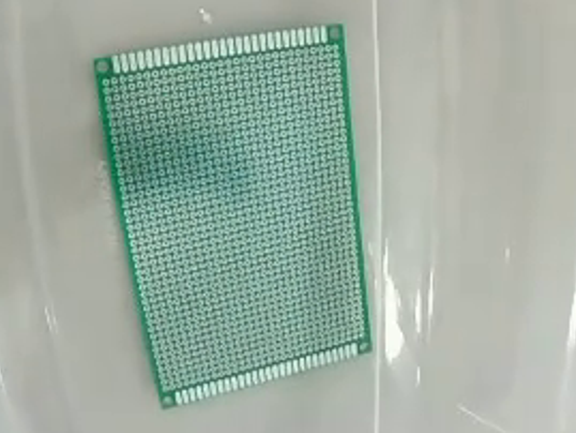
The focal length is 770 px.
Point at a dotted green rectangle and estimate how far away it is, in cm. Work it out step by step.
Pixel: (225, 131)
Edges: (126, 233), (356, 197)
Size in pixels = √((356 − 126)² + (233 − 197)²) = 233 px
Actual size ≈ 7.9 cm
Distance = focal length × actual size / size in pixels = 770 × 7.9 / 233 = 26.1 cm
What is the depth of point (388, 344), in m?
0.29
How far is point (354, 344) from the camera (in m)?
0.28
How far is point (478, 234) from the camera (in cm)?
29.6
